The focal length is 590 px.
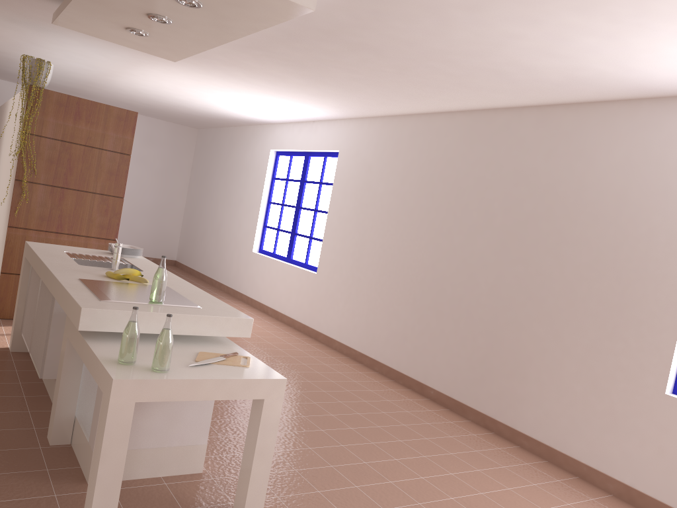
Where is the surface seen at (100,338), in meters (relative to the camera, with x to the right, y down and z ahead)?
(-1.07, 0.38, 2.64)

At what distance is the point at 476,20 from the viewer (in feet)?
9.86

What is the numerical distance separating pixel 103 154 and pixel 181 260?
527 cm

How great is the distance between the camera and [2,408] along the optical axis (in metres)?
3.25

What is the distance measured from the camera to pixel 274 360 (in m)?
5.34

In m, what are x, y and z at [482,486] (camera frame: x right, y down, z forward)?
(0.84, 1.35, 3.41)

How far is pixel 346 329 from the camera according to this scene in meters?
6.14

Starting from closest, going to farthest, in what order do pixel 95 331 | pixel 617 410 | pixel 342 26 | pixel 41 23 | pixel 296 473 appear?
pixel 95 331 → pixel 296 473 → pixel 342 26 → pixel 617 410 → pixel 41 23

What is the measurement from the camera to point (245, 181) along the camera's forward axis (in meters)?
8.62

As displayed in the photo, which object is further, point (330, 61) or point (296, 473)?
point (330, 61)

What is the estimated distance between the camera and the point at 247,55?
15.1 ft

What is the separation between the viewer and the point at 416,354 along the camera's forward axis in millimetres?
5246

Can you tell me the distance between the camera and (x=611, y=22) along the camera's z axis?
2.71m

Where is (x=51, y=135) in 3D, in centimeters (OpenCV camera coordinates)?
(-246, -101, 503)

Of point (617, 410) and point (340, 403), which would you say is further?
point (340, 403)

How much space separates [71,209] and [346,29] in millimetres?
3105

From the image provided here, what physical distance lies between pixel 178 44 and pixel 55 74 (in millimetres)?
4102

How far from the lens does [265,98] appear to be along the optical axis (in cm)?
630

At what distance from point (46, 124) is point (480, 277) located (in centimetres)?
387

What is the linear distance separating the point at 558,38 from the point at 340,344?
3.94 meters

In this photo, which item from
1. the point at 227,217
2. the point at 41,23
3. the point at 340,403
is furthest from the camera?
the point at 227,217

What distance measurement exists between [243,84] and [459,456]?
13.0ft

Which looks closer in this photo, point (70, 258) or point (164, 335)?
point (164, 335)
